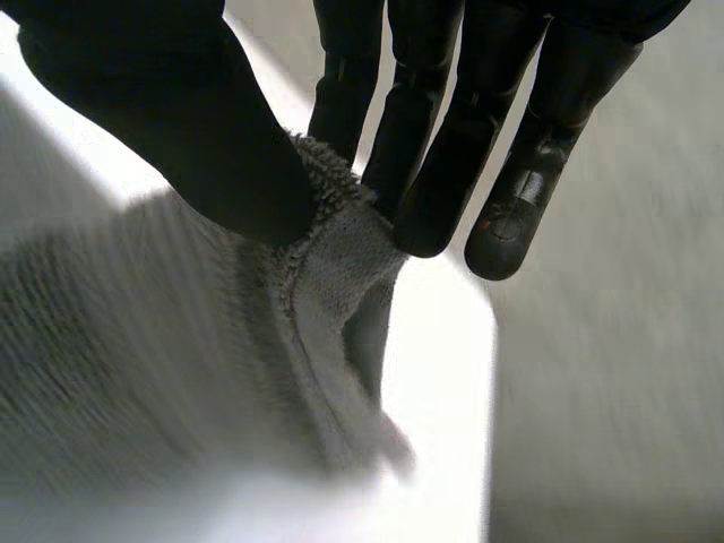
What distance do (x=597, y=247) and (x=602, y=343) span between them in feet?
0.512

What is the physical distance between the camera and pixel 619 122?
0.547 metres

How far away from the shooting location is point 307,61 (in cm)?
63.0

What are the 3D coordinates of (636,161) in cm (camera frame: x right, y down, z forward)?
(35.2, -13.5, 55.8)

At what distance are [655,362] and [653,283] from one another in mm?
131

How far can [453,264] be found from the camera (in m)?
0.645

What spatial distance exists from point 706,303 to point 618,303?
0.106 metres

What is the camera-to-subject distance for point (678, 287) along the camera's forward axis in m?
0.603

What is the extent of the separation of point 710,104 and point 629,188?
120 mm

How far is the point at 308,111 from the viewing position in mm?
626

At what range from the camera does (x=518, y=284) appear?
26.25 inches

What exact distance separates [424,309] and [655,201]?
337 mm

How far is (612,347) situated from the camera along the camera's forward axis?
66.6cm

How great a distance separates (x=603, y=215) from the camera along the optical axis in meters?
0.596

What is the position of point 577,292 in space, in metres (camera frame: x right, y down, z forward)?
(0.320, 0.036, 0.647)

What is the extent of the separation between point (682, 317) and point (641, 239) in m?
0.132

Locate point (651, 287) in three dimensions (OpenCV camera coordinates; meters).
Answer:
(0.407, 0.028, 0.613)

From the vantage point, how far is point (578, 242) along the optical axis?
24.34 inches
